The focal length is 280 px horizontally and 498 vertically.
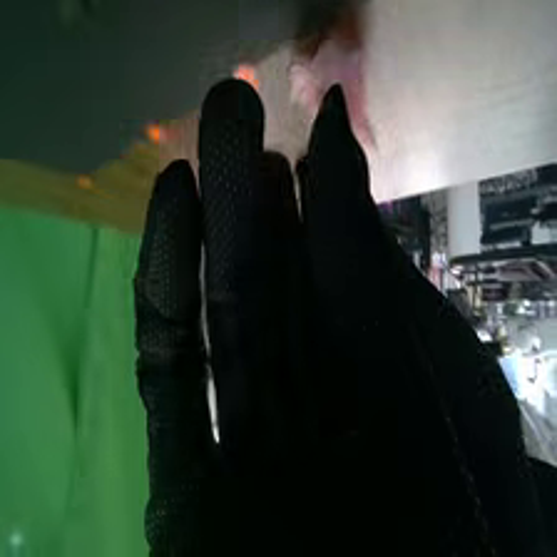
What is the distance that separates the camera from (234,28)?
0.137 m

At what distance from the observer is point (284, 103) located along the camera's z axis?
0.181 m
